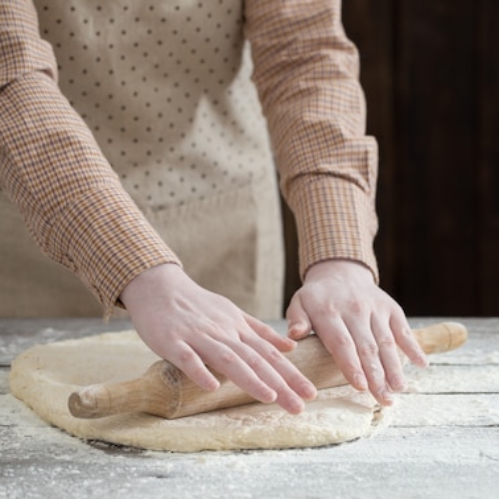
the raw dough near column 177, row 434 range from camera	1.22 m
est. distance the raw dough near column 177, row 434 to the spot at pixel column 27, row 201	0.29 m
the rolling pin near column 190, row 398 range from camera	1.25 m
the spot at pixel column 27, row 201 camera depth	1.37 m
the spot at pixel column 25, row 384 / the rolling pin near column 190, row 398 distance	0.18 m
camera range to the spot at pixel column 25, row 384	1.34 m
